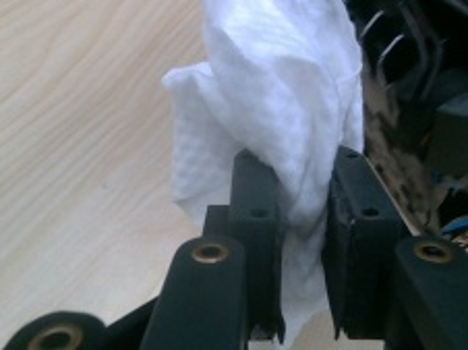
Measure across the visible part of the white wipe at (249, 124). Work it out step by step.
True span ≈ 4.8 cm
Opposite edges: (174, 124), (361, 124)
Span in the image = 361 - 174 = 187 px
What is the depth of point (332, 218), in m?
0.09
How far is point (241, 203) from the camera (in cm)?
8.2
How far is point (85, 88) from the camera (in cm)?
25.6
